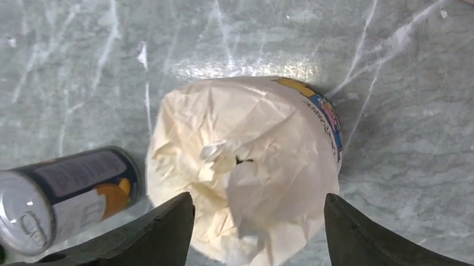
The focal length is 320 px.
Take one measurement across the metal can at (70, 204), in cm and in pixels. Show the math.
Physical size ≈ 6.9 cm
Edges: (59, 157), (77, 233)
Size in pixels = √((77 − 59)² + (233 − 157)²) = 78 px
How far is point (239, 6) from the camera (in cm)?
27.3
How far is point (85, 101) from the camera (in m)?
0.35
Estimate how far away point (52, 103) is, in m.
0.36
